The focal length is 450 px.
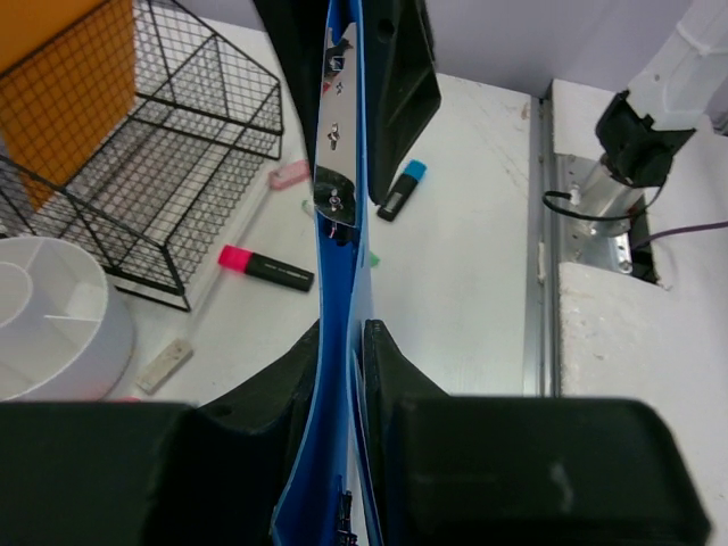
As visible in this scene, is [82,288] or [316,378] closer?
[316,378]

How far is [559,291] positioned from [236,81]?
1.796ft

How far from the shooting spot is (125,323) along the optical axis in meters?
0.396

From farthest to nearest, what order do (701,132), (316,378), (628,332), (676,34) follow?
1. (701,132)
2. (628,332)
3. (676,34)
4. (316,378)

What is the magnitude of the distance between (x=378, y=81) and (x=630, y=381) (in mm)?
426

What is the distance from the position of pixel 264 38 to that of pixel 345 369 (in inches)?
30.55

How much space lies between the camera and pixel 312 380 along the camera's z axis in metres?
0.095

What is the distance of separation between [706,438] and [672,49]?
0.379 meters

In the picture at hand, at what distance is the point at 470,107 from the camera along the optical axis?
70.0cm

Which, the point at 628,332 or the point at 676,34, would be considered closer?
the point at 676,34

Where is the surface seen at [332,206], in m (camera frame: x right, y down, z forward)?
(-0.010, -0.020, 0.123)

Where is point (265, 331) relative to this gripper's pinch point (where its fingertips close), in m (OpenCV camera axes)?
(-0.098, 0.038, 0.306)

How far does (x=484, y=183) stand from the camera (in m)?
0.609

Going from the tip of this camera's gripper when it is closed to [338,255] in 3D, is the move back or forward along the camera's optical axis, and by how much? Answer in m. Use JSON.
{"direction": "back", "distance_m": 0.026}

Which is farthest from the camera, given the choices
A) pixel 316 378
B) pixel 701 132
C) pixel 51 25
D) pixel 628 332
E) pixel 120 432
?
pixel 701 132

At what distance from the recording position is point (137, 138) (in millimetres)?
575

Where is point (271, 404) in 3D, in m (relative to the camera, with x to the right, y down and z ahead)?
(-0.017, 0.022, 0.079)

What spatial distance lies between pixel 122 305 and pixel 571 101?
722 mm

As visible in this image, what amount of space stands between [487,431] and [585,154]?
0.727m

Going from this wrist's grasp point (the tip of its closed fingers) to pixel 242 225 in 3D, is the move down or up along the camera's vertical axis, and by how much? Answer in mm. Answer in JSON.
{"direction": "up", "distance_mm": 79}

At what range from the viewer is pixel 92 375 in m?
0.354

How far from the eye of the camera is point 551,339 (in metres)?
0.487

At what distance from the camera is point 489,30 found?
0.719 m

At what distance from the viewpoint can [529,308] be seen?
0.507 meters

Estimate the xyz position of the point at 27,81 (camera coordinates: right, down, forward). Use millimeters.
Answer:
(-283, -164, 366)

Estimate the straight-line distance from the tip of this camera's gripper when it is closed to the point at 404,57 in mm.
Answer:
155
